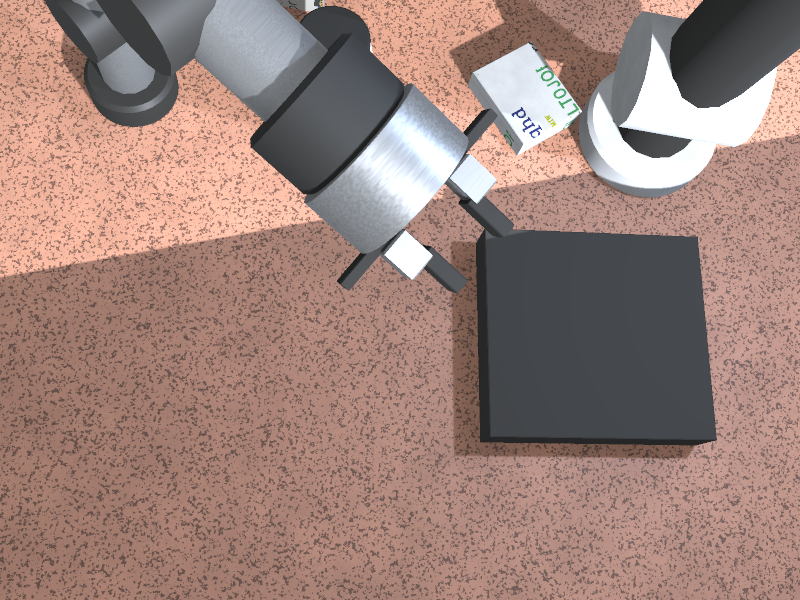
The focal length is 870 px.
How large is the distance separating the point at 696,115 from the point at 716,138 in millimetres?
39

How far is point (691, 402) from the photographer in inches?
29.28

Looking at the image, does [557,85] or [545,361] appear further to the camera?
[557,85]

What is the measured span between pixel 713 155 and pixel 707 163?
0.045 metres

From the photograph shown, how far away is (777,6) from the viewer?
21.92 inches

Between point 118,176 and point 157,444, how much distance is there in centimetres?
24.4

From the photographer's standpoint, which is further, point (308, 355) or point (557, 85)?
point (557, 85)

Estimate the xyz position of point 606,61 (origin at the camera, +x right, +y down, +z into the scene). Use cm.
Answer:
(20.6, -23.8, 87.4)

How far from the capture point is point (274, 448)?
0.738 meters

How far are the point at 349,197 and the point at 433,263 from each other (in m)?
0.062

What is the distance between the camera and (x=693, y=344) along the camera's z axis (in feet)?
2.487

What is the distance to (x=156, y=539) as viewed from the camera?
0.709 meters

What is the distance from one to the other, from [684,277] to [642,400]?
0.120 metres

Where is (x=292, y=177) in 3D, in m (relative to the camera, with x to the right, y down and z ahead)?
(-0.052, -0.059, 0.421)

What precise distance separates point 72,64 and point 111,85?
0.254 feet

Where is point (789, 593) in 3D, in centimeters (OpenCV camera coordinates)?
(33.5, 25.2, 75.2)

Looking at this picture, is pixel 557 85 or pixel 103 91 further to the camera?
pixel 557 85

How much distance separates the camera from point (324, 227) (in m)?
0.795

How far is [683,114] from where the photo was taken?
2.352 feet

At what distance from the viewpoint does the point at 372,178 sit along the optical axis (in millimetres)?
403

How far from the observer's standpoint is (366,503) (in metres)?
0.734
